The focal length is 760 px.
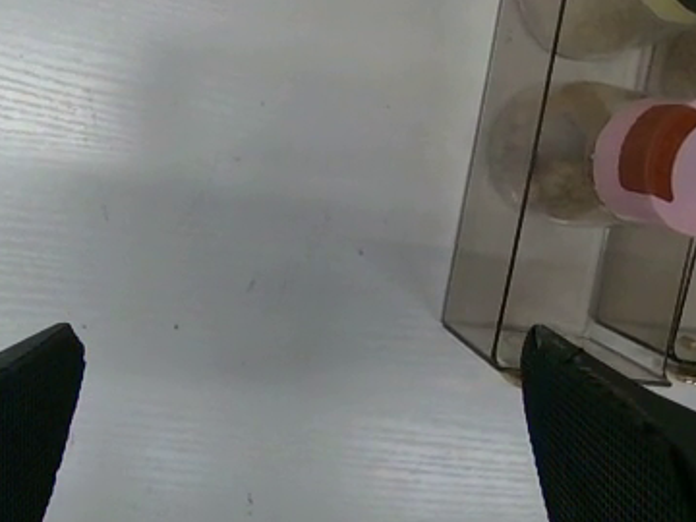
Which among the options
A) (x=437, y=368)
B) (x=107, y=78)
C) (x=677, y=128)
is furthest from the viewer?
(x=437, y=368)

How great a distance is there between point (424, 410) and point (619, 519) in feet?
0.89

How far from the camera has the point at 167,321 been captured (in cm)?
32.8

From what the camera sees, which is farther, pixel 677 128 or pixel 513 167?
pixel 513 167

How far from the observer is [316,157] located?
13.02 inches

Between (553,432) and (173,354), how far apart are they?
233 mm

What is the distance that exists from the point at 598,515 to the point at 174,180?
247 mm

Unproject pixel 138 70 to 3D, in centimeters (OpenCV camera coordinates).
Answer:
(-8.5, -7.8, 30.5)

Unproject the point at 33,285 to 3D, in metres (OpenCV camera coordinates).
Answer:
(-0.130, 0.010, 0.311)

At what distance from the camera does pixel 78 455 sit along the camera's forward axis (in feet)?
1.08

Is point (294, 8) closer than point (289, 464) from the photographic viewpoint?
Yes

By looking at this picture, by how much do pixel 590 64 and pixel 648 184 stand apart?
12.6cm

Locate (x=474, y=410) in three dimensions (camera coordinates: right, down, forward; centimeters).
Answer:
(6.2, 7.3, 37.4)

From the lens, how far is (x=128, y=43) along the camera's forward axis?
0.30m

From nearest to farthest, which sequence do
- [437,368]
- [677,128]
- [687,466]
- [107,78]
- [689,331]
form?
[687,466], [677,128], [107,78], [437,368], [689,331]

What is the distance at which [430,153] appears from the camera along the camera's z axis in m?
0.34

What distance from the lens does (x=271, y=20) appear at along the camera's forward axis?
0.32 metres

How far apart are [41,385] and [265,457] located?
234 millimetres

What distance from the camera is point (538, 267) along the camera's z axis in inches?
14.48

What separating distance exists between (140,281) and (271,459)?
0.339 ft

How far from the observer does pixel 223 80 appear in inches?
12.38

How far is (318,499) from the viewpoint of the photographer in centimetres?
36.2

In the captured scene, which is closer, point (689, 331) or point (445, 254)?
point (445, 254)
